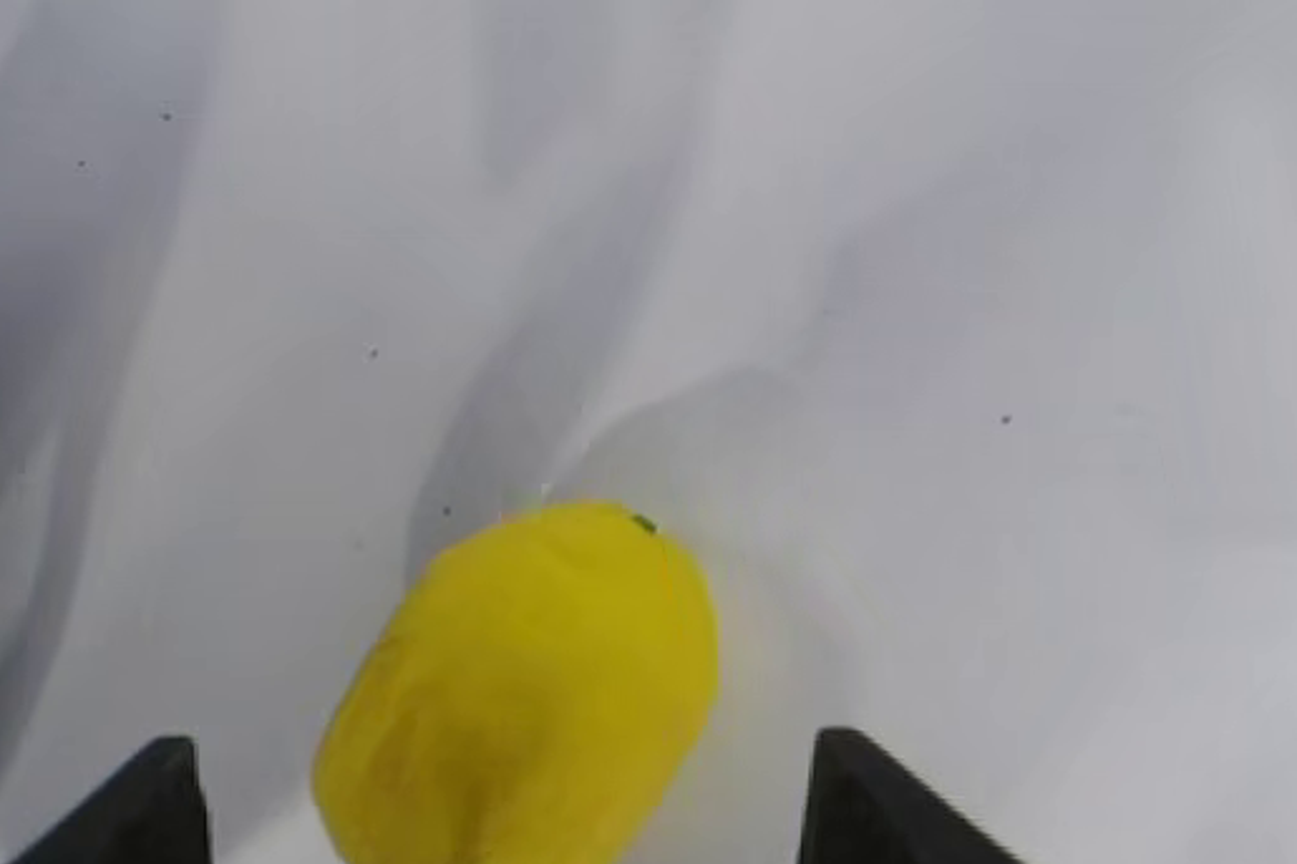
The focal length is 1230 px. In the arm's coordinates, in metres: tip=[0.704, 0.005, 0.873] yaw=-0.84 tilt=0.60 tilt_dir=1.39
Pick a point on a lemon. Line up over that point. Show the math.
Lemon: pixel (520, 716)
Where the gripper would land: (635, 755)
Offset right in the picture: about -0.012 m
Offset up in the picture: about 0.006 m
Picture right, in the arm's axes = (cos(yaw), sin(yaw)) = (cos(-0.84), sin(-0.84)) = (0.667, -0.745)
Picture up, in the arm's axes = (-sin(yaw), cos(yaw)) = (0.745, 0.667)
Move = offset right * picture right + offset up * picture up = -0.012 * (0.667, -0.745) + 0.006 * (0.745, 0.667) = (-0.004, 0.013) m
Target = tip + move = (0.704, 0.005) + (-0.004, 0.013) = (0.700, 0.018) m
Distance to move = sqrt((-0.004)^2 + 0.013^2) = 0.014 m
Already lined up (within 0.02 m)? 0.014 < 0.02, so yes
